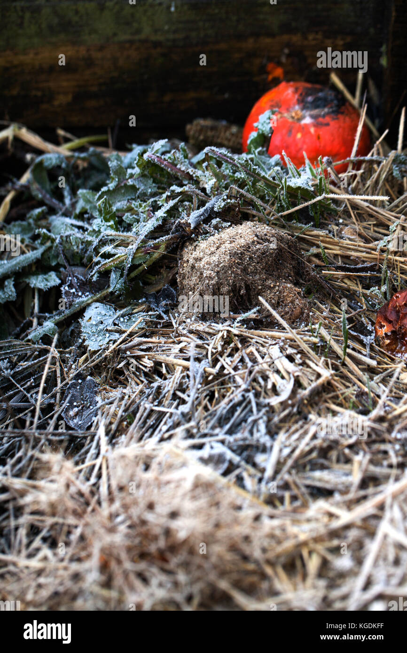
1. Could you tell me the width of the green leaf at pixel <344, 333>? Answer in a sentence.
The estimated width of the green leaf at pixel <344, 333> is 0.005 meters.
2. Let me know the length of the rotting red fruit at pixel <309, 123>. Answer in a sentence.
End to end, the rotting red fruit at pixel <309, 123> spans about 0.207 meters.
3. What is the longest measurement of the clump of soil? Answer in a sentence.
The maximum extent of the clump of soil is roughly 0.162 meters.
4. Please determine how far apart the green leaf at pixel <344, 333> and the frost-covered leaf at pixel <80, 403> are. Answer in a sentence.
The segment joining the green leaf at pixel <344, 333> and the frost-covered leaf at pixel <80, 403> has a length of 0.317 meters.
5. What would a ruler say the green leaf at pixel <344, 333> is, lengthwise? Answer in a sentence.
At its longest, the green leaf at pixel <344, 333> measures roughly 0.060 meters.
